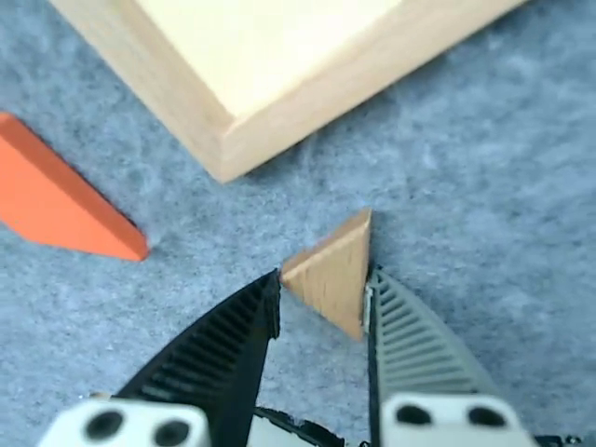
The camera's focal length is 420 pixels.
The surface at (60, 323) — depth?
Options: 15.4 cm | 10.6 cm
Answer: 15.4 cm
For the surface at (355, 428) and the surface at (284, 58), which is farther from the camera?
Options: the surface at (355, 428) | the surface at (284, 58)
Answer: the surface at (355, 428)
distance camera the surface at (332, 139)
Options: 4.5 cm | 9.6 cm
Answer: 9.6 cm
Give the 3D distance separating the surface at (332, 139) and the surface at (421, 41).
Options: 29.0 cm | 13.5 cm | 2.9 cm | 6.3 cm
Answer: 2.9 cm
Is the surface at (421, 41) more distant from the camera than 12 cm?
Options: Yes | No
Answer: No
